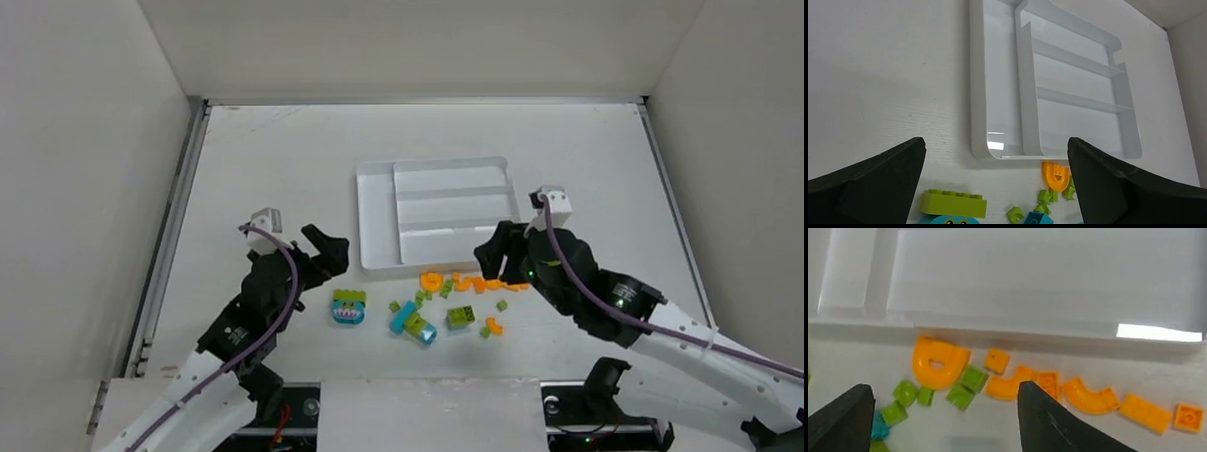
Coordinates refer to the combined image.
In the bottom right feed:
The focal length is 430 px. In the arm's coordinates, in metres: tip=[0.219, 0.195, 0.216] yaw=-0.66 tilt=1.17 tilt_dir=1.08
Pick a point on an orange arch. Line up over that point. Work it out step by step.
Orange arch: pixel (938, 361)
Going straight down, the gripper lands at: (1050, 423)
Offset right in the picture ≈ -0.090 m
Offset up in the picture ≈ 0.054 m
Picture right, in the arm's axes = (cos(yaw), sin(yaw)) = (cos(-0.66), sin(-0.66)) = (0.790, -0.613)
Picture up, in the arm's axes = (-sin(yaw), cos(yaw)) = (0.613, 0.790)
Move = offset right × picture right + offset up × picture up = -0.090 × (0.790, -0.613) + 0.054 × (0.613, 0.790) = (-0.038, 0.098) m
New position = tip + move = (0.219, 0.195) + (-0.038, 0.098) = (0.181, 0.293) m
Distance to move = √((-0.038)² + 0.098²) = 0.105 m
Lined up before the move (within 0.02 m)? 0.105 ≥ 0.02, so no
